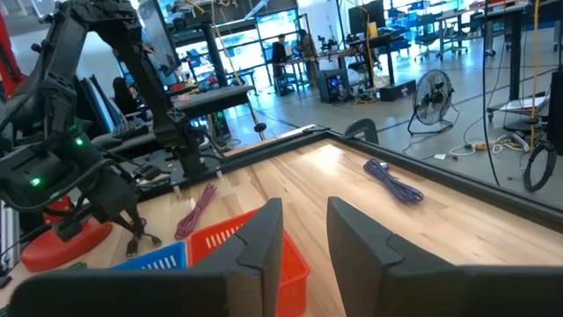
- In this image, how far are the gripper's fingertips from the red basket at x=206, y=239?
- 0.30 m
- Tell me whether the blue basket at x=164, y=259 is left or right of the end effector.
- left
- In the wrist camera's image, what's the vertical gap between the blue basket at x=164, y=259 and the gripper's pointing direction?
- 0.18 m down
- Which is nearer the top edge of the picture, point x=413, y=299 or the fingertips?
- the fingertips
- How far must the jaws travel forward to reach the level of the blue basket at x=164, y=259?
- 0.19 m
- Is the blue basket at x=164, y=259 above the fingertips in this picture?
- no
